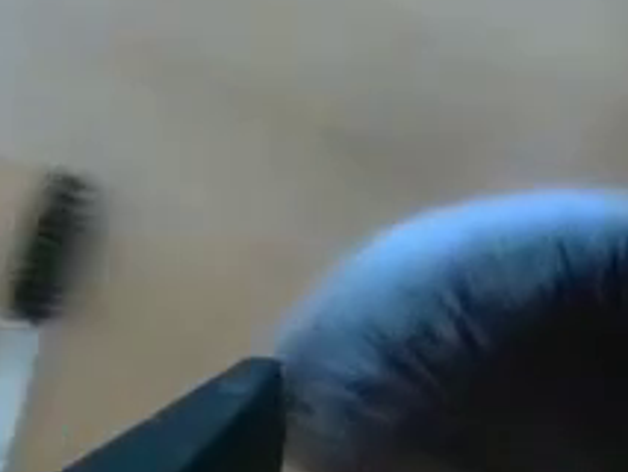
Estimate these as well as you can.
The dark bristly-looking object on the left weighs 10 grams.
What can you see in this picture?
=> There is a large rounded bluish thing with dark streaks, a dark angular piece at the bottom, a blurry dark bristly-looking object on the left, and a pale patch at the left edge.
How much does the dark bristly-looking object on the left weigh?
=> It weighs 10 grams.
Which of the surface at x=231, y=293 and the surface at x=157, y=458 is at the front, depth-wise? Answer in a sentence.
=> The surface at x=157, y=458 sits closer.
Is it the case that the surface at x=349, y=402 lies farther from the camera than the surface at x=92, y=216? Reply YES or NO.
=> NO
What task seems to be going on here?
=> Unclear; the view is too blurry
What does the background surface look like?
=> It is a plain, blurry surface in beige and grey tones.
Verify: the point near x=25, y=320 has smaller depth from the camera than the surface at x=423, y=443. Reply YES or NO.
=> NO
